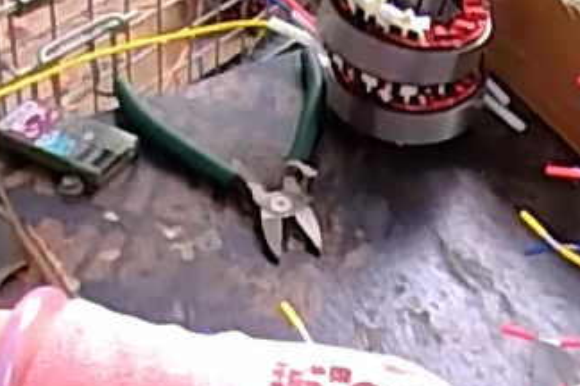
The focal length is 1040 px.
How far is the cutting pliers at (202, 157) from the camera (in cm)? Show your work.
Opposite edges: (311, 50), (313, 246)
Real size parallel to the image plane ≈ 10.4 cm
Size in pixels = √((313 − 311)² + (246 − 50)²) = 196 px
Distance = focal length × real size / size in pixels = 1040 × 10.4 / 196 = 55.2 cm
